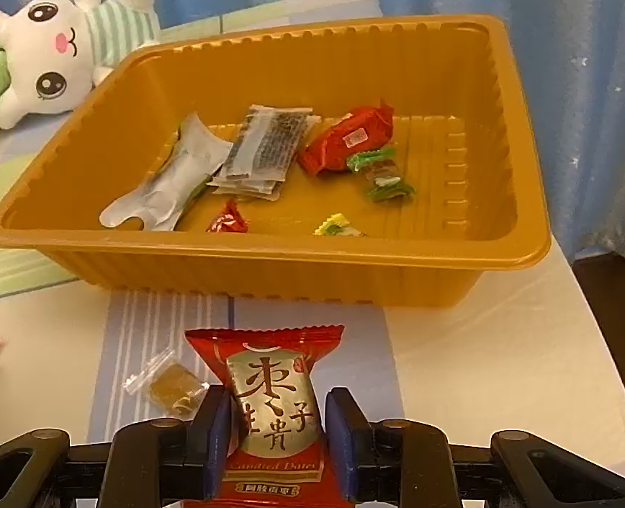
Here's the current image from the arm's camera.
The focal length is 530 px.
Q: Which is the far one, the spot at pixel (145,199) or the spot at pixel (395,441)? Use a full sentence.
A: Ranking the spot at pixel (145,199) and the spot at pixel (395,441) by depth, the farther comes out as the spot at pixel (145,199).
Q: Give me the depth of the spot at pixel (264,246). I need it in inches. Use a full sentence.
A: The depth of the spot at pixel (264,246) is 8.1 in.
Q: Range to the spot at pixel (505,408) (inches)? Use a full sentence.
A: The depth at the spot at pixel (505,408) is 8.3 in.
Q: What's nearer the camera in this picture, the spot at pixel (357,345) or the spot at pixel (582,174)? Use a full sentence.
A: When the spot at pixel (357,345) and the spot at pixel (582,174) are compared by distance to the camera, the closer is the spot at pixel (357,345).
